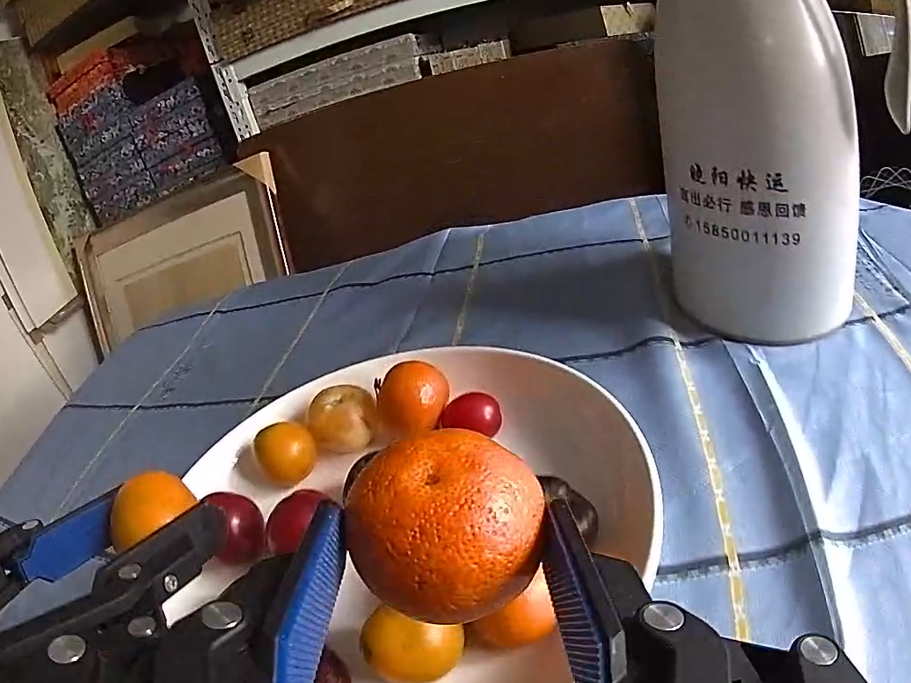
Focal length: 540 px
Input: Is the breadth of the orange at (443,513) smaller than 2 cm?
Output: Nope.
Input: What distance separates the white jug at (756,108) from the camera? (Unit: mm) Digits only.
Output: 232
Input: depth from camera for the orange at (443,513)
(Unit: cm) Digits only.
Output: 10.6
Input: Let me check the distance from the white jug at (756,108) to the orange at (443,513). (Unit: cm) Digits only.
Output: 27.2
